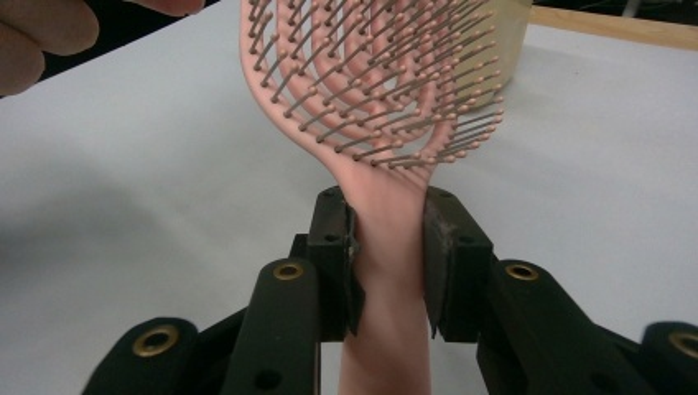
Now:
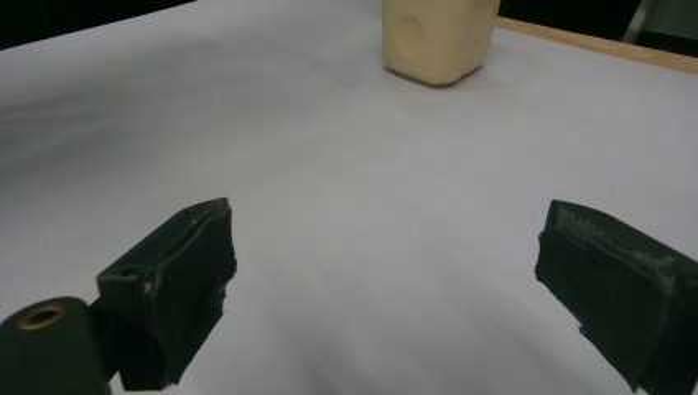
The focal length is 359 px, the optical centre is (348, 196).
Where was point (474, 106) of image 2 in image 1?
[514, 135]
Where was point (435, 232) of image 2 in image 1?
hidden
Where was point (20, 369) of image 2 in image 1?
on the gripper
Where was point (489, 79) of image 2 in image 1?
[524, 95]
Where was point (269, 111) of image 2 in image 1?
[277, 165]
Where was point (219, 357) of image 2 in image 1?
out of view
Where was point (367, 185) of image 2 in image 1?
hidden
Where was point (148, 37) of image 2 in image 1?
[132, 75]
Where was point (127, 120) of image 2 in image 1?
[120, 193]
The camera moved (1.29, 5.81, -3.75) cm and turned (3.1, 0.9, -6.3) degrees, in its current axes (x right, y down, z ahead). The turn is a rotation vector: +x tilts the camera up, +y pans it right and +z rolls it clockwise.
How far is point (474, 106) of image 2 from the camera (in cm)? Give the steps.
In image 1: (514, 135)
Lens distortion: small
Corrected for the turn = (514, 135) rotated by (-3.1, -0.9, 6.3) degrees = (511, 173)
Parallax in y = 173 - 106 = 67 px
Pixels from centre = 173 - 196 = -23 px
Depth = (focal length · move down - pixels from centre · move ahead) / parallax = (359 · 5.81 - (-23) · (-3.75)) / 67 = (2085.79 - 86.25) / 67 = 1999.54 / 67 = 29.8 cm
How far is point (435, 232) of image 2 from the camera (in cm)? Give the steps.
In image 1: hidden, so can't triangulate
Depth by eye ≈ 20.2 cm
